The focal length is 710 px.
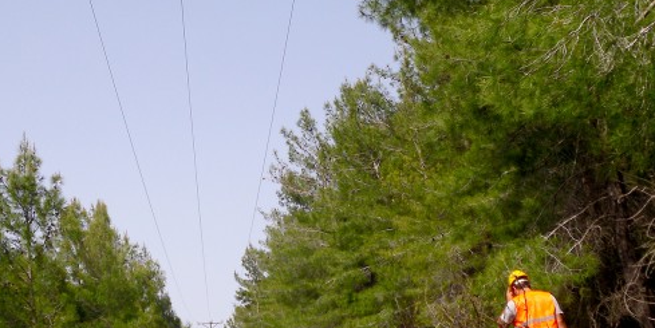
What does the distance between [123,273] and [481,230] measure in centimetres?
1235

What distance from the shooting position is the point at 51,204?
15.6m

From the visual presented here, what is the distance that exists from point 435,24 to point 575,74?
3.54m

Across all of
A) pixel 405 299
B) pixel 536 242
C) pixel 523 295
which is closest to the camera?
pixel 523 295

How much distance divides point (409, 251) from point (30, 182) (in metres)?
8.85

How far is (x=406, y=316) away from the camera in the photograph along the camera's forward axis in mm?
15145

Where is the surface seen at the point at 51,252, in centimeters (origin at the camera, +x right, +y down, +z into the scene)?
(-599, 192, 1554)

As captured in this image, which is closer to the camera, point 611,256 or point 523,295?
point 523,295

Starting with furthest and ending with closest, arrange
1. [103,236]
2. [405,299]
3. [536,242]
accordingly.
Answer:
[103,236], [405,299], [536,242]

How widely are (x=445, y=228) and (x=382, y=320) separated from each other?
550 cm

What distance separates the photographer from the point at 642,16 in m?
5.09

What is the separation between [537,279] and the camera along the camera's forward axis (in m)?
7.97

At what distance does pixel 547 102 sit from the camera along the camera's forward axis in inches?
259

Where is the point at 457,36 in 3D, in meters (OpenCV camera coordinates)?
(1.51, -1.48, 8.25)

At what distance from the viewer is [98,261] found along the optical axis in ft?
69.3

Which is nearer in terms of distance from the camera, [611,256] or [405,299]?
[611,256]

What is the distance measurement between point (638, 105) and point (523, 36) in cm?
127

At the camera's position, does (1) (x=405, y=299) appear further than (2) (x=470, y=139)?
Yes

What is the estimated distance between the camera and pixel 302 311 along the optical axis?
20.1 m

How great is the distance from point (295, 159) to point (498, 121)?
15.2 m

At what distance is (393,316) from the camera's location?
15.5 metres

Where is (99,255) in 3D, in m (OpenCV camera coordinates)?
(-6.87, 2.75, 21.61)

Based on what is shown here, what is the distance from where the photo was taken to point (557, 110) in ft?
22.0
